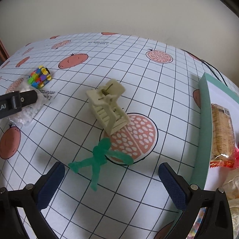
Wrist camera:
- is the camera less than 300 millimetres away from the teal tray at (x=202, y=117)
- yes
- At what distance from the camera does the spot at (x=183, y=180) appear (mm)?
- It's 69 millimetres away.
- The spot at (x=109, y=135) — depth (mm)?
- Estimated at 130 millimetres.
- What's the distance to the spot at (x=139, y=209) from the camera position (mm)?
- Somewhere near 89 millimetres.
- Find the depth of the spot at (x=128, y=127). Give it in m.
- Somewhere near 0.136 metres.
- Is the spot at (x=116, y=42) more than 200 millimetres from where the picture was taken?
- yes
